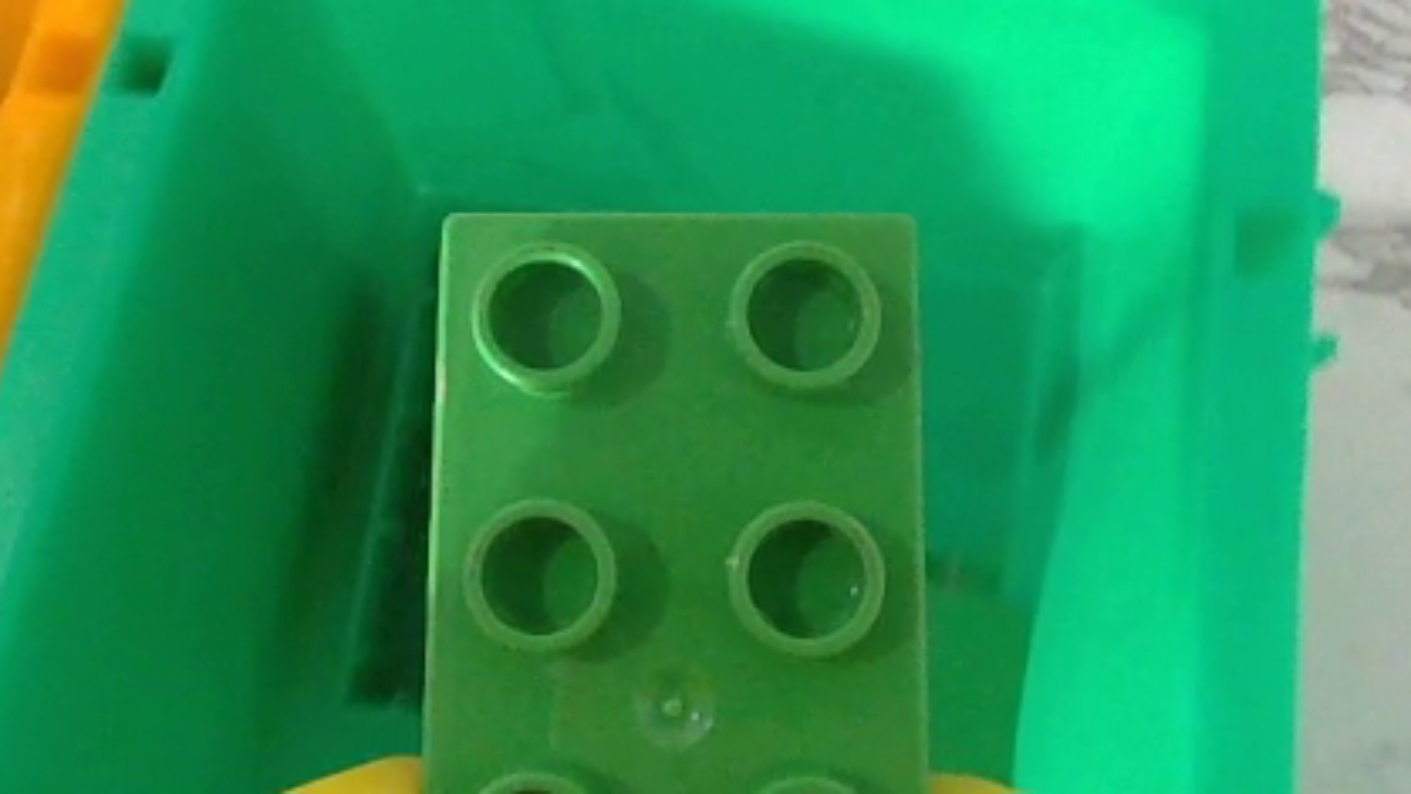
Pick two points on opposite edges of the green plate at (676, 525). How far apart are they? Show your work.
Real size ≈ 3.0 cm
Edges: (427, 672), (926, 672)
Size in pixels = 926 − 427 = 499 px
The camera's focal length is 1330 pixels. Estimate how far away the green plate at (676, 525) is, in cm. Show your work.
Depth = focal length × real size / size in pixels = 1330 × 3.0 / 499 = 8.0 cm
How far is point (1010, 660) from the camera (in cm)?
15.7
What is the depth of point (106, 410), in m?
0.126
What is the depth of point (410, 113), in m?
0.184
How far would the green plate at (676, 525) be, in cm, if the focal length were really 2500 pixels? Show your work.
Depth = focal length × real size / size in pixels = 2500 × 3.0 / 499 = 15.0 cm
